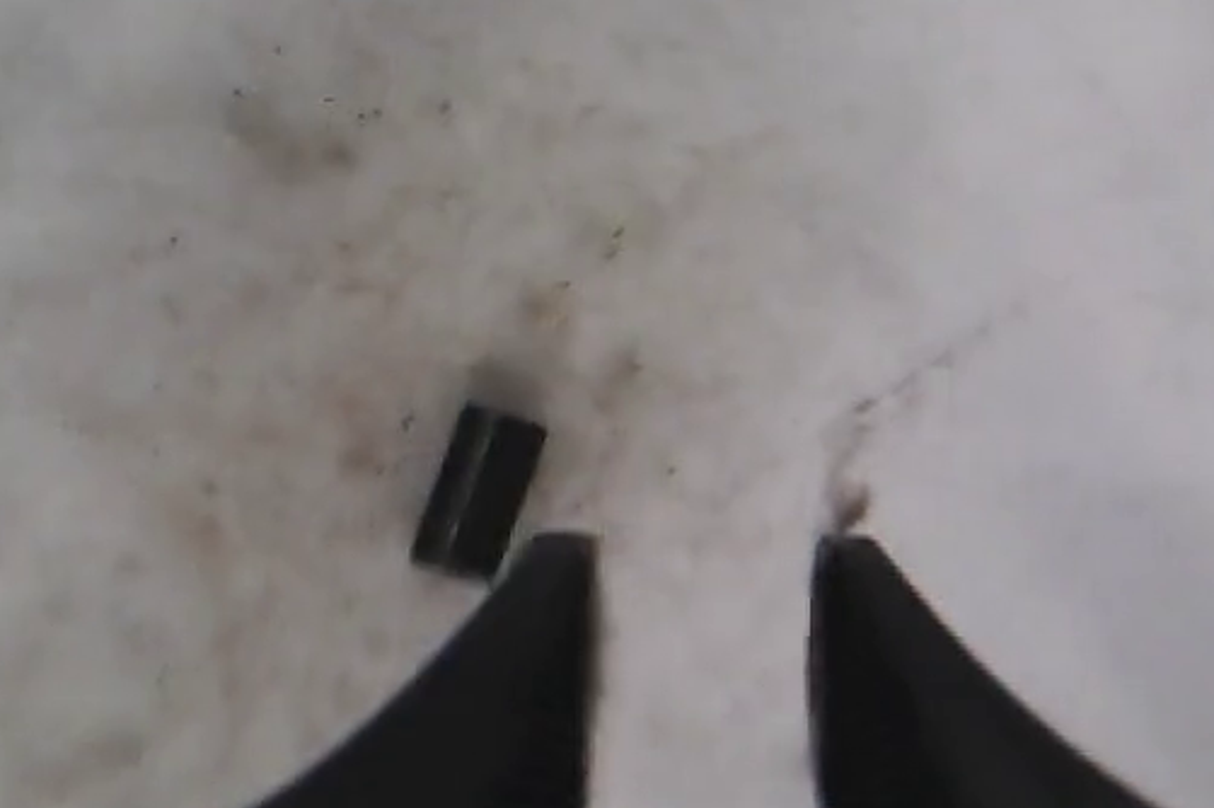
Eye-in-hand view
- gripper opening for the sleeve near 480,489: 2 centimetres
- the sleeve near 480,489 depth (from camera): 25 centimetres
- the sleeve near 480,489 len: 3 centimetres
